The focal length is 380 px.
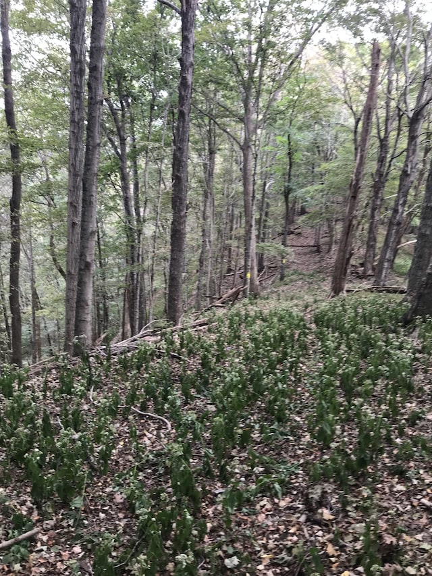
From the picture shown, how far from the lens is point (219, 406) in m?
4.96

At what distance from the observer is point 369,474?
368 centimetres

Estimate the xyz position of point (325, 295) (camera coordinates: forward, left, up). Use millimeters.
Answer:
(14828, -4321, -292)

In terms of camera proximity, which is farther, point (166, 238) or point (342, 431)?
point (166, 238)

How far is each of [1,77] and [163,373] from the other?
1278 centimetres

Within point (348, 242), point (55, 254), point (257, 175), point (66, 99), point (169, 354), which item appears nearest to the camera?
point (169, 354)

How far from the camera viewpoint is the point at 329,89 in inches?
713

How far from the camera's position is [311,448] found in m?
4.29

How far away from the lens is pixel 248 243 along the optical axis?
14.6 m

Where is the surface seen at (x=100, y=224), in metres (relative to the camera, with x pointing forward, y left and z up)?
(19.62, 6.00, 3.31)

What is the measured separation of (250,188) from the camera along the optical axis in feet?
47.6

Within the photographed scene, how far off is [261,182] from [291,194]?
1.91m

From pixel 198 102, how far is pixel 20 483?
16.4m

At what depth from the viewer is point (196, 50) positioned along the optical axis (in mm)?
13641

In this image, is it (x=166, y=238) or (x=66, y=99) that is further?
(x=166, y=238)

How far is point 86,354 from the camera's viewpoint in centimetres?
661

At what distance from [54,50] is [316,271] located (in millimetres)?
16010

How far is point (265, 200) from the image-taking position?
22.6m

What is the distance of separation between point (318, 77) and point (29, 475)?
20795mm

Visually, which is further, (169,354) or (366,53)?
(366,53)

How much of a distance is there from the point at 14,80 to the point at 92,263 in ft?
32.9

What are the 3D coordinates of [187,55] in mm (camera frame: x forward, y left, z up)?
(9094, 677, 5609)

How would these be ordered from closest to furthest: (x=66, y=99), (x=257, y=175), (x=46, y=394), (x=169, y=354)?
(x=46, y=394) → (x=169, y=354) → (x=66, y=99) → (x=257, y=175)
